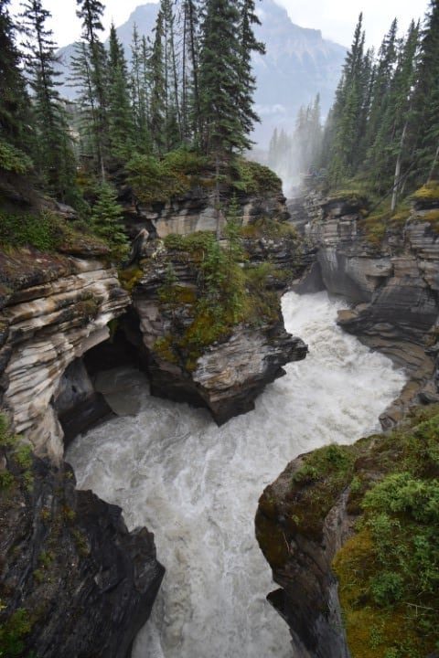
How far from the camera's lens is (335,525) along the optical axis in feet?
18.8

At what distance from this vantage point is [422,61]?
23.6 metres

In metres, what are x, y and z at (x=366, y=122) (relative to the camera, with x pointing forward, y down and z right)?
(39.69, -28.71, 20.43)

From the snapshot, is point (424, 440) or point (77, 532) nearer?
point (424, 440)

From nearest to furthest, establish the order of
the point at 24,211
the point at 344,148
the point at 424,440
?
the point at 424,440 < the point at 24,211 < the point at 344,148

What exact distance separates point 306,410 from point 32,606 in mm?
15530

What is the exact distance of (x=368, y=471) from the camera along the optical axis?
613 cm

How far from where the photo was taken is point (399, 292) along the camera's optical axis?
23797 millimetres

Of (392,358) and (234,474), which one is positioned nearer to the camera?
(234,474)

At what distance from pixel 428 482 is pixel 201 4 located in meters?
25.5

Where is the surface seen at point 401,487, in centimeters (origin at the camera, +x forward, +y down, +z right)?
(511, 284, 327)

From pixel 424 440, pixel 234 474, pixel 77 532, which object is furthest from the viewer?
pixel 234 474

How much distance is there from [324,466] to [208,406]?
33.6ft

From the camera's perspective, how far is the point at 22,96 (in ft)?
40.8

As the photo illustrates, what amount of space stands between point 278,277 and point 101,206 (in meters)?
11.5

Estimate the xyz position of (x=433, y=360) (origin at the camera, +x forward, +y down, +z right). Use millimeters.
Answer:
(19266, 2132, 14493)

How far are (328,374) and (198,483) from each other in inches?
531

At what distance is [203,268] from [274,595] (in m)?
13.7

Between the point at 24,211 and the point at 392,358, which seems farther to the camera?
the point at 392,358

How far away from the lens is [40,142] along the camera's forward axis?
50.7ft

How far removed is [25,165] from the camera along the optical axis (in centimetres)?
962

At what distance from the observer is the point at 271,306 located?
59.4 feet

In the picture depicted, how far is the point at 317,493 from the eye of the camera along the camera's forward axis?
6691 millimetres
